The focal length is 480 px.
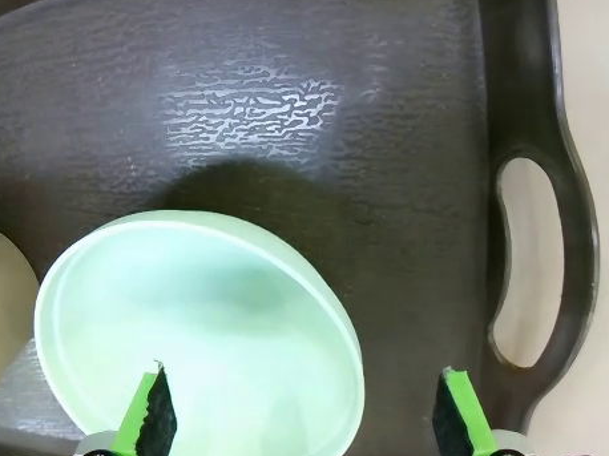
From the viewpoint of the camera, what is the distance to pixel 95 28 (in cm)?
15.8

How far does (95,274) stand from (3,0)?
4.53 inches

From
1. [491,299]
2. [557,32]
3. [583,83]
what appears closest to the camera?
[557,32]

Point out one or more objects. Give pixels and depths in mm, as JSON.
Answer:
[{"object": "tray handle", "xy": [531, 262], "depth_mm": 178}, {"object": "bowl", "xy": [198, 343], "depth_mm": 185}]

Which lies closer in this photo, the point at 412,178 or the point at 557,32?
the point at 557,32

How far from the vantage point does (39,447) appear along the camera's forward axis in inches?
10.23

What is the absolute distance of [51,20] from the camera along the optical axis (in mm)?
158

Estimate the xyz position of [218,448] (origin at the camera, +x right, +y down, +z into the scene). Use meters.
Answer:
(-0.033, 0.086, 0.173)

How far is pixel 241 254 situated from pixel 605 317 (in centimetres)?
16.1

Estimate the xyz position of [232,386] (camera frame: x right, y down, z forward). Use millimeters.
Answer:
(-29, 62, 182)

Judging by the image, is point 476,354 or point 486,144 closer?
point 486,144

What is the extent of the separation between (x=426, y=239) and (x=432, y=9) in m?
0.083

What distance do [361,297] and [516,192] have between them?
0.073m

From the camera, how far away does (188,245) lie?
16.9cm

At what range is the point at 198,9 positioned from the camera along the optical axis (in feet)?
0.502

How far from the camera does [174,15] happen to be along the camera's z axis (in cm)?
15.4

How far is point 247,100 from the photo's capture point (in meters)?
0.164

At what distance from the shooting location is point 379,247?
0.591 feet
